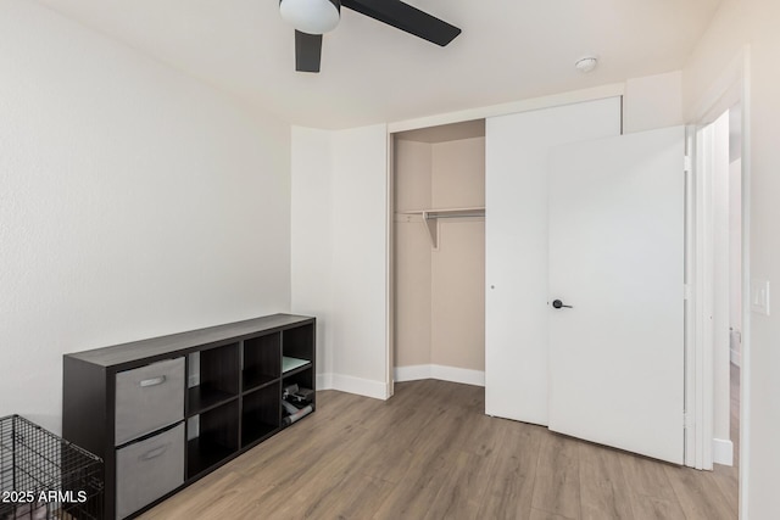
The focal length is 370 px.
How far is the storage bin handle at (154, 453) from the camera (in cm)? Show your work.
Edges: (139, 458), (168, 447)
Real span: about 15.4 cm
Apparent span = sqrt((168 - 139)^2 + (458 - 447)^2) = 31 px
Depth = focal length * real span / apparent span = 370 * 15.4 / 31 = 183.8 cm
